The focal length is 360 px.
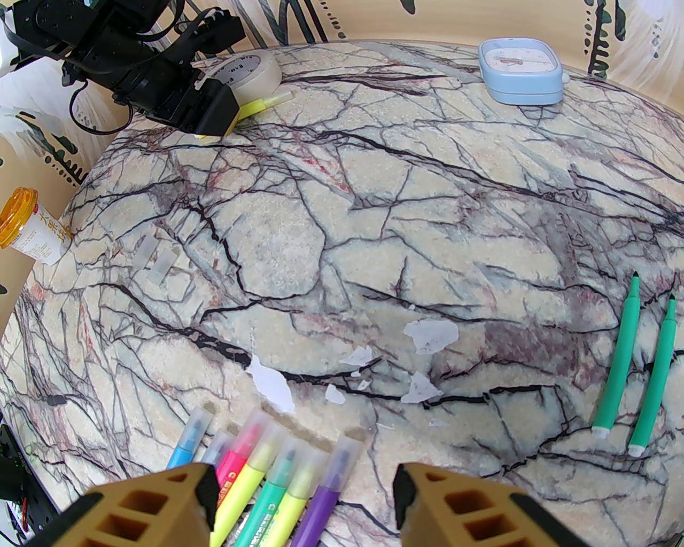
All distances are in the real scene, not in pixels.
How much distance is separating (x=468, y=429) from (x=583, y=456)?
88 mm

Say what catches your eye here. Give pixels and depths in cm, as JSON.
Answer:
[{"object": "cup", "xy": [29, 229], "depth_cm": 36.4}, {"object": "blue clock", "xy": [521, 69], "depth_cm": 25.3}]

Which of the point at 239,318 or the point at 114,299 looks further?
the point at 114,299

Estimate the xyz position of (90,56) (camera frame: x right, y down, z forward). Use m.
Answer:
(-0.180, -0.182, 0.207)

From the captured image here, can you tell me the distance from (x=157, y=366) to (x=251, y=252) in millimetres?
129

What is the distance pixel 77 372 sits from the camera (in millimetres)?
319

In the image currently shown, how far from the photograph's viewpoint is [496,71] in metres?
0.257

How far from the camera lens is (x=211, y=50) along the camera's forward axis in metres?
0.313

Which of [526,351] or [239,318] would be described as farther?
[239,318]

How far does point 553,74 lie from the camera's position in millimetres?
225

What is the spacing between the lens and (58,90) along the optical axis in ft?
1.516

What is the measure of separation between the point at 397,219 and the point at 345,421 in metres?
0.154

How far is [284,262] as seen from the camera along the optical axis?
0.287 metres

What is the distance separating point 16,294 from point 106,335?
38.3 cm

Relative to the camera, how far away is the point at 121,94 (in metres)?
0.265

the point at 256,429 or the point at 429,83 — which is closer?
the point at 256,429

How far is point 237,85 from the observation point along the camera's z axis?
1.273 feet

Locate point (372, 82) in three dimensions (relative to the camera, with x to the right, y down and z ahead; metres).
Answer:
(0.074, -0.222, 0.361)
